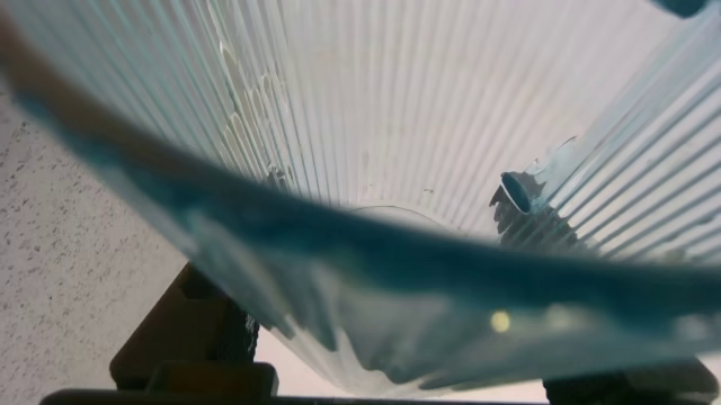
Prompt: From this vantage point, how far off is the spot at pixel (248, 381)?
Response: Around 6.2 centimetres.

Prompt: How far is the spot at pixel (124, 248) from me, looking through this camera?
Response: The spot at pixel (124, 248) sits about 30.6 centimetres away.

Prompt: please estimate depth for the spot at pixel (206, 334)
Response: Estimated at 7.2 centimetres.

Prompt: Depth estimate for the spot at pixel (128, 253), please.
Response: Around 31.6 centimetres.

Prompt: Distance of the spot at pixel (34, 383) from the lens?
Response: The spot at pixel (34, 383) sits about 26.6 centimetres away.

Prompt: Given the spot at pixel (198, 296) and the spot at pixel (23, 106), return the one closer to the camera.
Response: The spot at pixel (198, 296), it seems.

